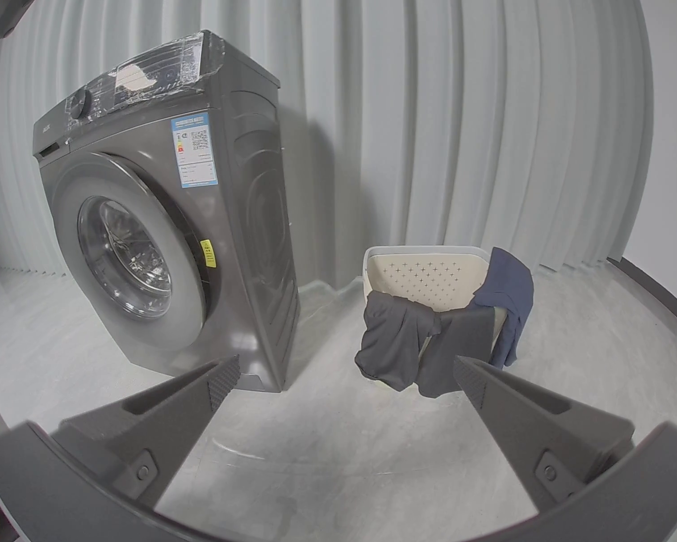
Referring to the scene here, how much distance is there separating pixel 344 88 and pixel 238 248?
657mm

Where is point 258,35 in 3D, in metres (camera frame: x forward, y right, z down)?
(0.532, -0.282, -0.797)

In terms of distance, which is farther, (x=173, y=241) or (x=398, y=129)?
(x=398, y=129)

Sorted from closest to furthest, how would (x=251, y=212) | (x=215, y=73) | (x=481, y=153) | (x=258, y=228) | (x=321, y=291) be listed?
1. (x=215, y=73)
2. (x=251, y=212)
3. (x=258, y=228)
4. (x=481, y=153)
5. (x=321, y=291)

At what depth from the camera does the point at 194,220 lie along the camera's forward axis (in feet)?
1.15

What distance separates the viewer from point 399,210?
865mm

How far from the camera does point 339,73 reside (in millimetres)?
599

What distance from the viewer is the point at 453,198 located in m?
0.92

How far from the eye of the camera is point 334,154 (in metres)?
0.74

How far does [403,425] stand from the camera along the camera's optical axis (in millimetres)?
563

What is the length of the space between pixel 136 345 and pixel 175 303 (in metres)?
0.39

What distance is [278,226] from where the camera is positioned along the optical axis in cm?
61.7

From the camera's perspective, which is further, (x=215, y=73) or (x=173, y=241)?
(x=173, y=241)

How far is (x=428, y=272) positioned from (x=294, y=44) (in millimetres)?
907

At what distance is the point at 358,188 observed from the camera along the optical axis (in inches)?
35.25

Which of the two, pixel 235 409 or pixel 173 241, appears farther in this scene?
pixel 235 409

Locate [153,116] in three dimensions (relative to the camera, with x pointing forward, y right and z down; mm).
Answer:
(252, -291, -230)

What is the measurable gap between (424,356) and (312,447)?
0.37m

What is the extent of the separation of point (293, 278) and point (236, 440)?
538 mm

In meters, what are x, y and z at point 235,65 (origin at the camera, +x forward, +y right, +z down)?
(0.285, -0.181, -0.347)

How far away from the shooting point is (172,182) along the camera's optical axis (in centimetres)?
31.5

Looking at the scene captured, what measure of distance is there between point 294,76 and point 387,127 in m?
0.38

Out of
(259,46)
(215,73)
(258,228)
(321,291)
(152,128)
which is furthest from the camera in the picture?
(321,291)
